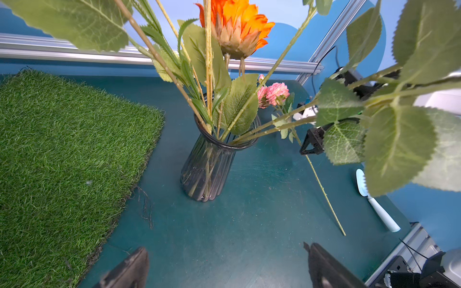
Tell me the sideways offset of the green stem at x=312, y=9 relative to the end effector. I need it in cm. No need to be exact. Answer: 10 to the right
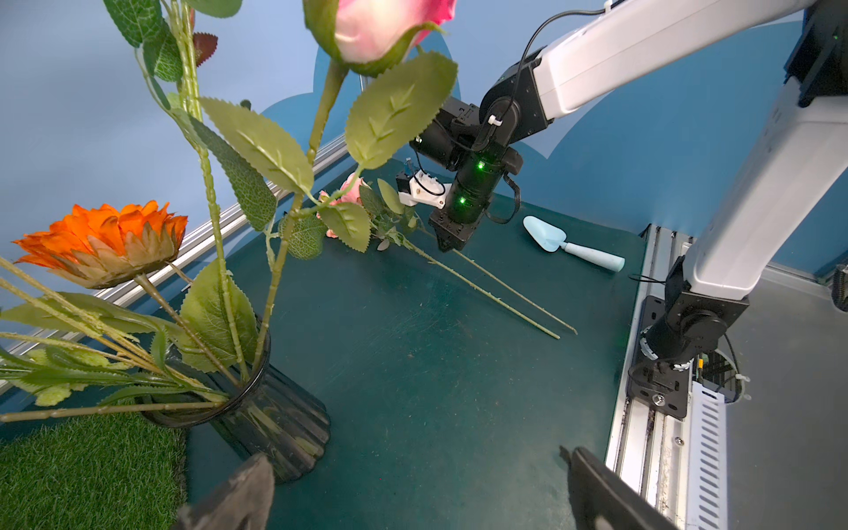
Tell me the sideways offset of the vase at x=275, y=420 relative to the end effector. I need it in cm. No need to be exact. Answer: 14 to the left
